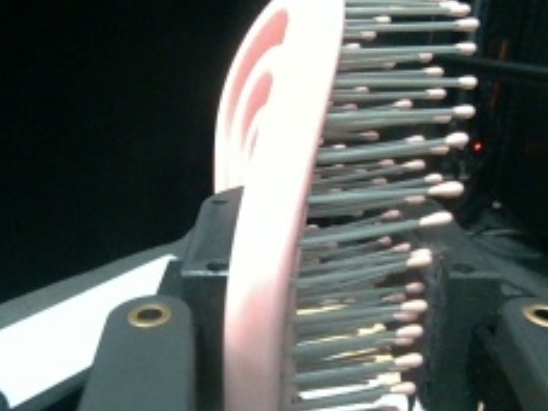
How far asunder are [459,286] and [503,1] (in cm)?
208.4

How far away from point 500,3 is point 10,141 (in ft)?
5.475

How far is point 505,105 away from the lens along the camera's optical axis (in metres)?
1.952

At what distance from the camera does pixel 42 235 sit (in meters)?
1.264

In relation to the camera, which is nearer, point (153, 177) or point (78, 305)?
point (78, 305)

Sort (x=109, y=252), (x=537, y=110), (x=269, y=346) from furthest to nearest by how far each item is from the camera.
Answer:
1. (x=537, y=110)
2. (x=109, y=252)
3. (x=269, y=346)

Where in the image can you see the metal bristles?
(382, 158)

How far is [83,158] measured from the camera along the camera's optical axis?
1276 millimetres

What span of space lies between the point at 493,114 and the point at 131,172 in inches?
52.94

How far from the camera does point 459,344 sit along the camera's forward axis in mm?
78

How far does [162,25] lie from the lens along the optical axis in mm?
1336

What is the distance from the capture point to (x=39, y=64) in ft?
3.687

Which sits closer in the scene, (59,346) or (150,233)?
(59,346)

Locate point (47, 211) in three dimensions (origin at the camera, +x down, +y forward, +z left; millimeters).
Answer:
(15, 1251, 546)

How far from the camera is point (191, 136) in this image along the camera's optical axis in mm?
1516

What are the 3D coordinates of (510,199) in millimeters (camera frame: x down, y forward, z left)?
(-22, 1966, -880)

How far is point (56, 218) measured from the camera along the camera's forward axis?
1278 mm

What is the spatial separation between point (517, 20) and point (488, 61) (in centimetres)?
94.7
